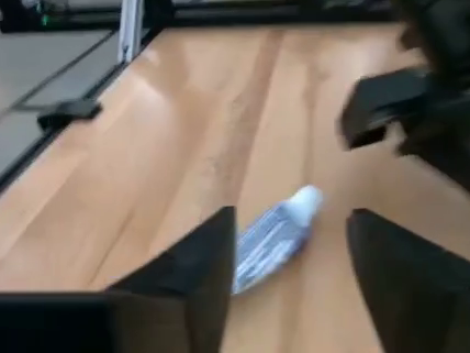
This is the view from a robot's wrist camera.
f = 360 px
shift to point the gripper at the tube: left: 0.2 centimetres, down: 5.2 centimetres
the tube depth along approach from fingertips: 7.4 centimetres
